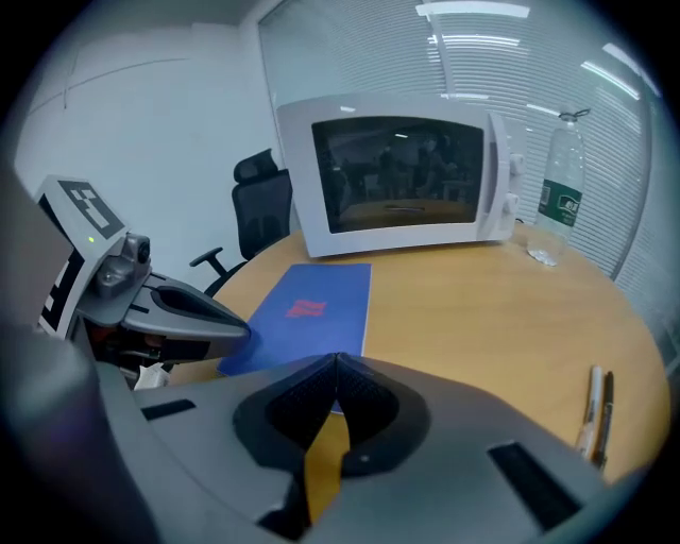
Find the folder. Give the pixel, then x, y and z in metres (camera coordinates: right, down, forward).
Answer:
(307, 309), at (-0.040, 0.044, 0.197)

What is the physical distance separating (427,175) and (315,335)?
267mm

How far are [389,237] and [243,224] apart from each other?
41.89 inches

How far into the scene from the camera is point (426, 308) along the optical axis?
0.562 ft

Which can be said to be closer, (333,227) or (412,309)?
(412,309)

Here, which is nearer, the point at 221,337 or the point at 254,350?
the point at 221,337

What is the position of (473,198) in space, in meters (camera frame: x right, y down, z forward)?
(0.227, -0.130, 0.210)

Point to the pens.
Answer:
(594,408)

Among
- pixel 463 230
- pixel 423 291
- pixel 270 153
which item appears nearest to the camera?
pixel 423 291

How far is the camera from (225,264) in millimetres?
1012

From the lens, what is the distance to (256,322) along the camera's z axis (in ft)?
0.618

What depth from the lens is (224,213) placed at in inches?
36.11

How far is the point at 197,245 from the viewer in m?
0.828

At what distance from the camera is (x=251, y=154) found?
917 millimetres

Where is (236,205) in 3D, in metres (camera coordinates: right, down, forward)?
(-0.711, -0.477, 0.946)

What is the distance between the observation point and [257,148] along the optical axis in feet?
3.045

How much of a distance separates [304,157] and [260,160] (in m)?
0.935

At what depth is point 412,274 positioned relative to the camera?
0.740 ft

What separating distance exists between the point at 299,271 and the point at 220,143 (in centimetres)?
120.7
